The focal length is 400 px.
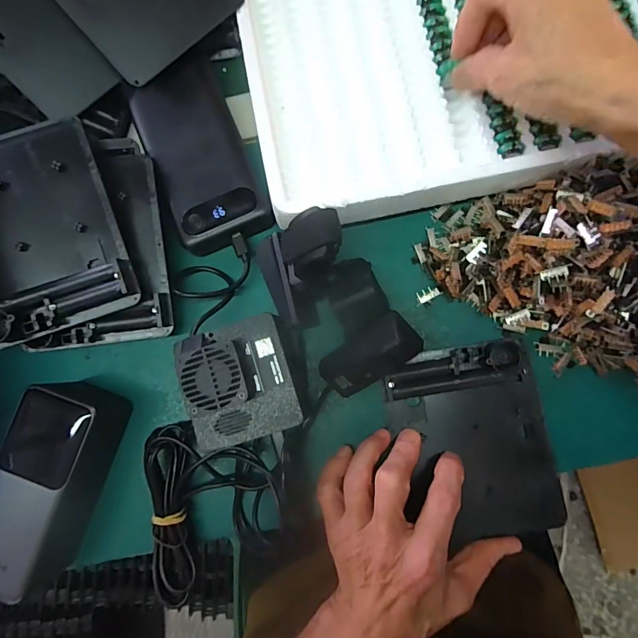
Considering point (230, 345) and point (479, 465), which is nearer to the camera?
point (230, 345)

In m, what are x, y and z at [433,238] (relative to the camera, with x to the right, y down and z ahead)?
(0.087, -0.061, 0.301)

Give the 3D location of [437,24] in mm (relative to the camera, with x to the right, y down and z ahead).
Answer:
(88, -220, 297)

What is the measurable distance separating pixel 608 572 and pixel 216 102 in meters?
1.260

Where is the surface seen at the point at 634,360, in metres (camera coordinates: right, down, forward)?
(0.218, 0.029, 0.276)

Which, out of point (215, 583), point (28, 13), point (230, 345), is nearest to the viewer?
point (230, 345)

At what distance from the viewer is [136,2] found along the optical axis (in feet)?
0.931

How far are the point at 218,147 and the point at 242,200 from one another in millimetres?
49

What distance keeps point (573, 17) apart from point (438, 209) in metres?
0.131

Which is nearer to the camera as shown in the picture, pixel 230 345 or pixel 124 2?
pixel 230 345

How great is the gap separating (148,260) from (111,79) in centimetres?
13.8

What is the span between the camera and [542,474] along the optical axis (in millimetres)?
277

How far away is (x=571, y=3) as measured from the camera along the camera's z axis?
0.200m

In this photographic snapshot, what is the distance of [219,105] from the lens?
1.028 feet

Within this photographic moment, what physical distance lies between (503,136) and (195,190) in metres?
0.225

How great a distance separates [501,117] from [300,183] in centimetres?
14.9

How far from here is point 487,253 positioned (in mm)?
287

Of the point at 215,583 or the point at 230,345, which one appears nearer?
the point at 230,345

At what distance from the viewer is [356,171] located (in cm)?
28.1

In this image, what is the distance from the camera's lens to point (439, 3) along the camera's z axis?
0.983 feet

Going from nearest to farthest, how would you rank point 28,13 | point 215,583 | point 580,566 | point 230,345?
point 230,345 < point 28,13 < point 215,583 < point 580,566

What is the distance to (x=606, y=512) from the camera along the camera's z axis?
947mm

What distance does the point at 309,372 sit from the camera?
302 mm
